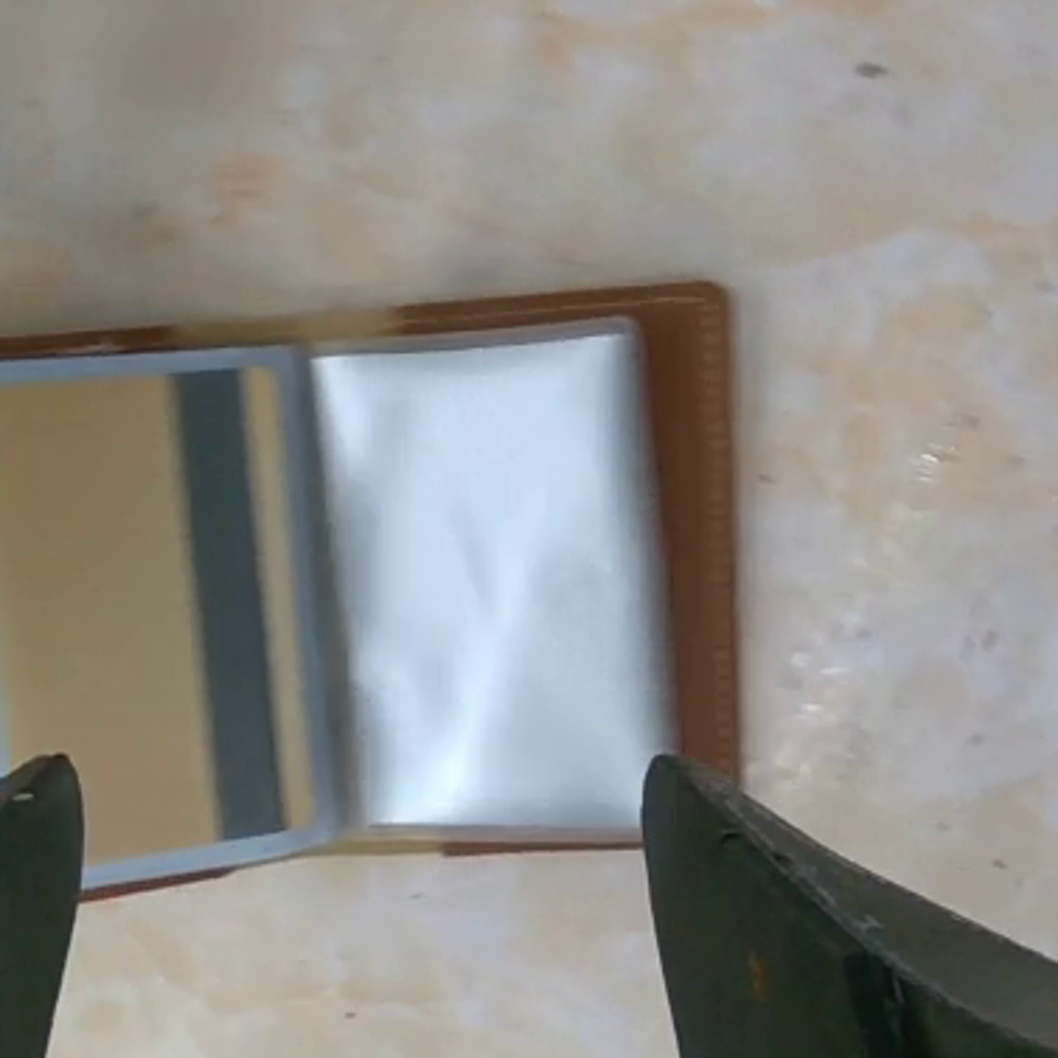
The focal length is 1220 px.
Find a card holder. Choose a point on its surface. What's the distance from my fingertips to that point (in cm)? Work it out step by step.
Where the fingertips would meet: at (361, 776), depth ~ 14.9 cm
Card holder: at (307, 557), depth ~ 22.7 cm
Ahead = object depth - fingertip depth = 22.7 - 14.9 = 7.8 cm
Right of the fingertips ~ -1.2 cm
Down from the fingertips ~ -3.0 cm
Straight-line distance = sqrt(ahead**2 + right**2 + down**2) = sqrt(7.8**2 + (-1.2)**2 + (-3.0)**2) = 8.4 cm
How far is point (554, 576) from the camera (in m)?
0.227
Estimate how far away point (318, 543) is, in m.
0.229
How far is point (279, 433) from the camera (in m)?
0.220
